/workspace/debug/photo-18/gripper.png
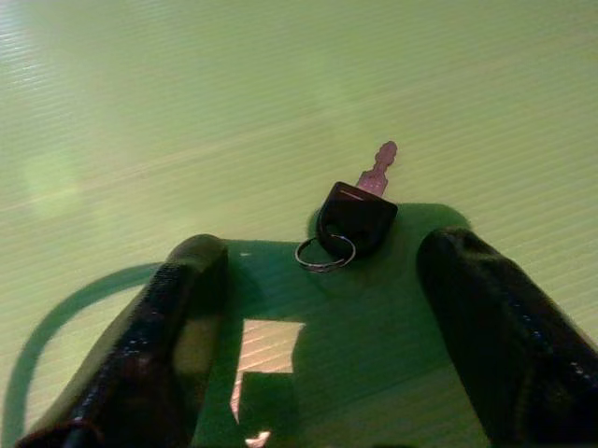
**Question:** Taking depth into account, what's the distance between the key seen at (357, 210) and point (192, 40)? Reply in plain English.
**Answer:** As the crow flies, the key seen at (357, 210) to point (192, 40) is 3.7 inches.

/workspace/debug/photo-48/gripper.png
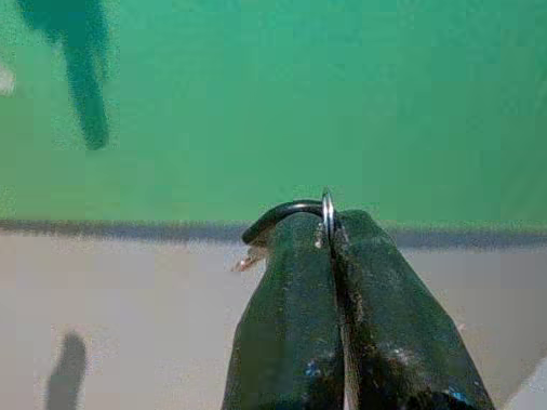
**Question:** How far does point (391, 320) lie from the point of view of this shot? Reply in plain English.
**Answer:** Point (391, 320) sits 2.5 inches from the camera.

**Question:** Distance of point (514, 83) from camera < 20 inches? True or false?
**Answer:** True.

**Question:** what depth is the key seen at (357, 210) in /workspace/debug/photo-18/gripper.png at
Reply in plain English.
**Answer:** The distance from the camera to the key seen at (357, 210) in /workspace/debug/photo-18/gripper.png is 4.2 inches.

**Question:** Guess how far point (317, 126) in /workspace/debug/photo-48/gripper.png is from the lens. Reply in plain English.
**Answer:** Point (317, 126) in /workspace/debug/photo-48/gripper.png is at a depth of 10.6 inches.

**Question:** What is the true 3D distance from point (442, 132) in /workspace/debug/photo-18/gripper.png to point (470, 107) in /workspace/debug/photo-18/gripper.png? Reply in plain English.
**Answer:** From point (442, 132) in /workspace/debug/photo-18/gripper.png to point (470, 107) in /workspace/debug/photo-18/gripper.png it is 0.6 inches.

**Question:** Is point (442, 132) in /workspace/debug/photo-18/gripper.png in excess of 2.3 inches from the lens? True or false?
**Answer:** True.

